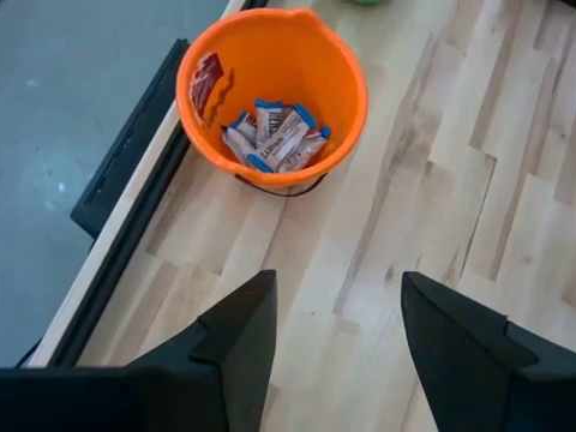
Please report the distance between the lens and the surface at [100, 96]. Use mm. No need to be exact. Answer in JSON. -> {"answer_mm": 1348}
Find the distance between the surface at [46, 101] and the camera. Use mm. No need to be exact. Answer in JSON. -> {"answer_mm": 1331}
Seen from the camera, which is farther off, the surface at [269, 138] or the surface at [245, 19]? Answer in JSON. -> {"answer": "surface at [269, 138]"}
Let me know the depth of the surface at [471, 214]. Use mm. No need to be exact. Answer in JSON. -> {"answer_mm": 479}
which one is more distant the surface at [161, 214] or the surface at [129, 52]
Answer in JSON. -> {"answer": "surface at [129, 52]"}
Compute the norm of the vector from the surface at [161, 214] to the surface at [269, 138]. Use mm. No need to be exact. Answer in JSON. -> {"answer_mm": 149}
